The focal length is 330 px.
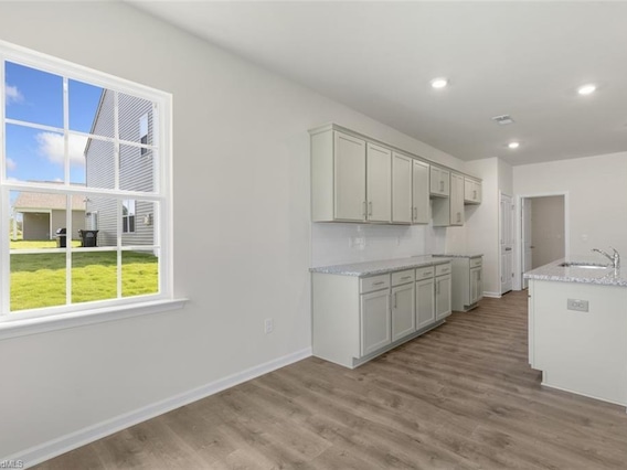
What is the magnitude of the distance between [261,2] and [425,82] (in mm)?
1787

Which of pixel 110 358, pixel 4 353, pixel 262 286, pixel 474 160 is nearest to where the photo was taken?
pixel 4 353

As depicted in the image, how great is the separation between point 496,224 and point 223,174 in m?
5.55

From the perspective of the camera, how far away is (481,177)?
655 cm

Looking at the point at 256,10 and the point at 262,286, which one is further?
the point at 262,286

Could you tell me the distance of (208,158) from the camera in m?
2.67

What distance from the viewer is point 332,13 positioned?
2.26m

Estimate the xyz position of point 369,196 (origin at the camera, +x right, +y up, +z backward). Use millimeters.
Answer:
(628, 423, -3689)

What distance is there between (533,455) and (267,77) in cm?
342

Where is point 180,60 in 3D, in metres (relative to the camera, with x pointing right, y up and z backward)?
(-0.98, 1.30, -2.54)

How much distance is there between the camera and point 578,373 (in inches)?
98.1

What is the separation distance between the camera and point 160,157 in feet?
8.15

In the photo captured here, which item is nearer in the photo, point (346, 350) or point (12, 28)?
point (12, 28)

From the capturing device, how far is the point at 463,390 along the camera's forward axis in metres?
2.62

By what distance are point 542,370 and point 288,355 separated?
2211mm

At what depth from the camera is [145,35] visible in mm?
2358

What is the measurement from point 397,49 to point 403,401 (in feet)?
9.04

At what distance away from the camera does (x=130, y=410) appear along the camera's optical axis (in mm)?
2266

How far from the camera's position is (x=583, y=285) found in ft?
8.05

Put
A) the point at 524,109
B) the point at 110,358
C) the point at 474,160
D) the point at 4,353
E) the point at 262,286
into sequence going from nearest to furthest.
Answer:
the point at 4,353, the point at 110,358, the point at 262,286, the point at 524,109, the point at 474,160

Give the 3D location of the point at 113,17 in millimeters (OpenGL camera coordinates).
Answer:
(-1283, 1402, -2210)

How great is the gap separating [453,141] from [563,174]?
10.2 ft
